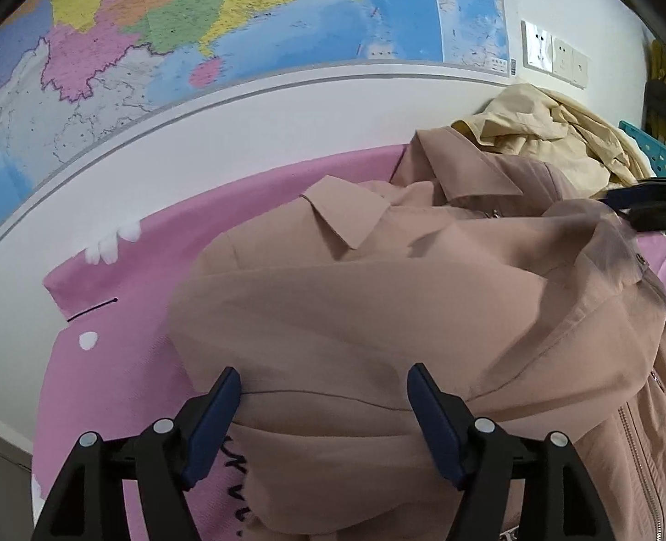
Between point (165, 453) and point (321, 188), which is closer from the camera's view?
point (165, 453)

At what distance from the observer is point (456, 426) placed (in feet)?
0.229

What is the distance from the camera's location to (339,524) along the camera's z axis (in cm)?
7.7

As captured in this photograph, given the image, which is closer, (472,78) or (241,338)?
(241,338)

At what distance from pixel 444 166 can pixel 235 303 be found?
9.41 inches

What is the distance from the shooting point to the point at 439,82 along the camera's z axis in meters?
0.275

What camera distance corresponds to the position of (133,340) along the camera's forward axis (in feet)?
0.654

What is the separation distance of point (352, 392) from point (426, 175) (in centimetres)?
26.0

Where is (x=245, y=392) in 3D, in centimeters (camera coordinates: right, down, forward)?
(-3.9, 5.4, 11.2)

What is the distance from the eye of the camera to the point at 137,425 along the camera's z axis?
145 millimetres

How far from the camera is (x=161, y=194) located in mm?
269

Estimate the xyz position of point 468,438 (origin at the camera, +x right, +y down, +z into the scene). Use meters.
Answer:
(0.040, 0.048, 0.065)

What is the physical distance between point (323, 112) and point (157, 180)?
0.197 m

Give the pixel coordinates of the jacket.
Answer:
(368, 303)

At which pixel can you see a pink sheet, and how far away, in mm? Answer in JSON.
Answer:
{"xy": [106, 339], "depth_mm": 201}

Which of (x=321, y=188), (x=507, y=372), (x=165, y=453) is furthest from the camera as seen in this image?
(x=321, y=188)

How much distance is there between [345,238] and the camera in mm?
204

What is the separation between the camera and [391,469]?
0.272 feet

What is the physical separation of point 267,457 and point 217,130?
28.8 centimetres
